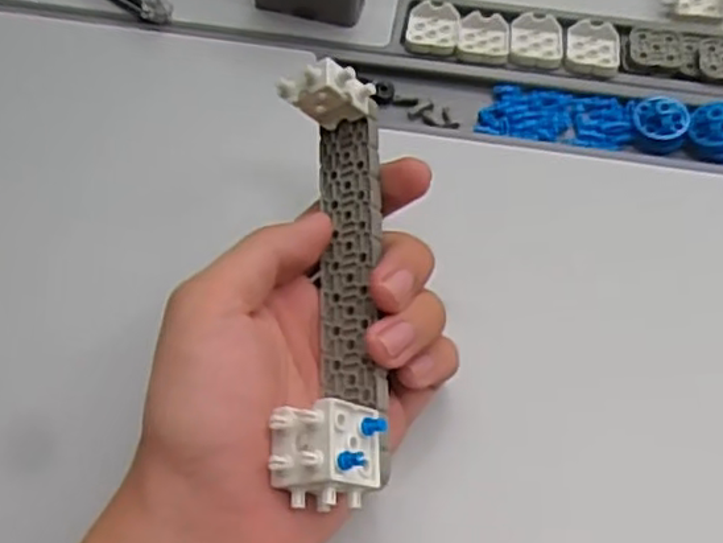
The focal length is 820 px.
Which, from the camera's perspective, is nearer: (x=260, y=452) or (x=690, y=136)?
(x=260, y=452)

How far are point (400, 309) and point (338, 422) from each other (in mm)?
46

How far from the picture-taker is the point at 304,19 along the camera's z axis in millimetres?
416

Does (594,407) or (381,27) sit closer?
(594,407)

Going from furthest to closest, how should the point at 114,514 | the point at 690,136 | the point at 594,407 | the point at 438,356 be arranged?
1. the point at 690,136
2. the point at 594,407
3. the point at 438,356
4. the point at 114,514

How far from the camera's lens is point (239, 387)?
9.74 inches

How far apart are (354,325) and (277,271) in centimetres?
3.3

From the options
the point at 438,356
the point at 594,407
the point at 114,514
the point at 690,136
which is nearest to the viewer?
the point at 114,514

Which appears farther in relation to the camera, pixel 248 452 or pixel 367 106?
pixel 367 106

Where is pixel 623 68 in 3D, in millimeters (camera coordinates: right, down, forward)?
(126, -98, 402)

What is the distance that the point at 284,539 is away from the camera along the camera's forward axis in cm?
26.0

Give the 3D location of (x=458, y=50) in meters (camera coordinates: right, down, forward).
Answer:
(0.047, -0.107, 0.402)

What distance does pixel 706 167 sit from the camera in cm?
37.6

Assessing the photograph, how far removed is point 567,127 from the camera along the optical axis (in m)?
0.386

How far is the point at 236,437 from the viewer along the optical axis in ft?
0.800

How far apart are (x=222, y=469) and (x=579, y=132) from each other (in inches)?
9.36

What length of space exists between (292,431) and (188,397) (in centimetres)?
3.6

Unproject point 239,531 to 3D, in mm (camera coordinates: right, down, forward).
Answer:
(-37, 79, 246)

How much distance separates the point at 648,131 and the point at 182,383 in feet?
0.819

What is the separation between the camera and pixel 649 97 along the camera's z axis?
390 mm

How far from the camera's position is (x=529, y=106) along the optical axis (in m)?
0.390

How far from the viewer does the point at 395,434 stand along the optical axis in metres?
0.301

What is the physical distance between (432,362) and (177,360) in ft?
0.302
